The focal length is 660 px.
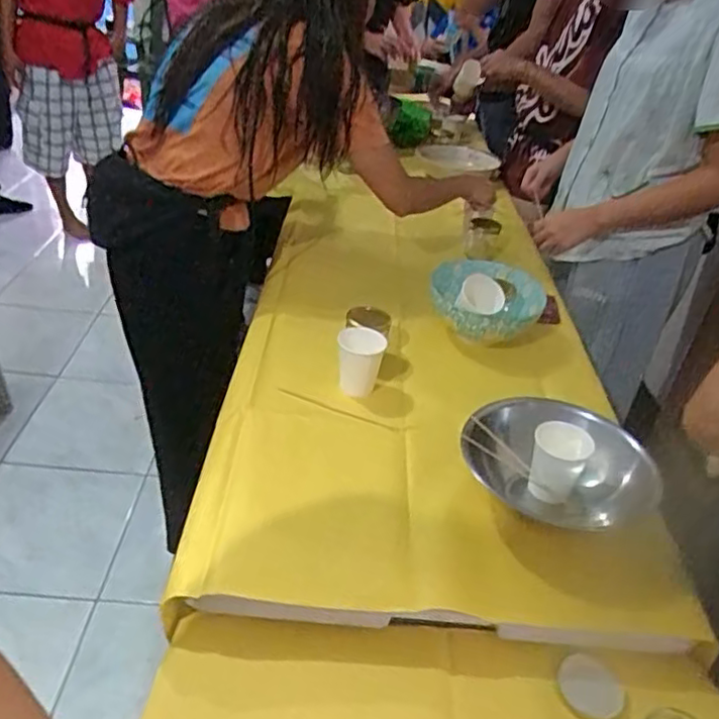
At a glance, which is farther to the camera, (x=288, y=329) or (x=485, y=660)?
(x=288, y=329)

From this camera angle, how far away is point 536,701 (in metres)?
0.678

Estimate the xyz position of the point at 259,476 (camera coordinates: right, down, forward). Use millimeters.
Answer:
(-129, 149, 840)

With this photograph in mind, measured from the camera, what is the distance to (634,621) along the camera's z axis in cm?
72.7

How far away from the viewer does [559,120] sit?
170.0 cm

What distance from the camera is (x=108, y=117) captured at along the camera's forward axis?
256.4 centimetres

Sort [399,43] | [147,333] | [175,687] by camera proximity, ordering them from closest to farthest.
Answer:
[175,687] → [147,333] → [399,43]

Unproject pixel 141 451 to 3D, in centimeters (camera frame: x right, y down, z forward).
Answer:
(-58.8, 25.0, 177.3)

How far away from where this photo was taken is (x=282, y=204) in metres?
1.570

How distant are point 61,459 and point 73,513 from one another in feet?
0.538

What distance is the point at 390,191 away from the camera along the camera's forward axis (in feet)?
3.916

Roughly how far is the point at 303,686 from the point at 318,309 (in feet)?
2.193

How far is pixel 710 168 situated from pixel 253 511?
0.979 metres

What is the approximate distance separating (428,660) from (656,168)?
3.266 feet

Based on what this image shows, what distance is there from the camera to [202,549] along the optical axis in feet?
2.436

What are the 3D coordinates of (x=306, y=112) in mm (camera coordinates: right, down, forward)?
(-85, -397, 1054)

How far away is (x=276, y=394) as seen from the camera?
38.82 inches

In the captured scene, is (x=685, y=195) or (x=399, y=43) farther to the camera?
(x=399, y=43)

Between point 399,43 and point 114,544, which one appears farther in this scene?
point 399,43

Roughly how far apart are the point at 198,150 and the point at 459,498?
67.1 centimetres

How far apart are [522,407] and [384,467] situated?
21.9 cm

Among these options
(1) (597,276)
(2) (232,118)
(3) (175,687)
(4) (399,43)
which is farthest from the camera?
(4) (399,43)

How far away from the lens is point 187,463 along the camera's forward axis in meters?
1.292
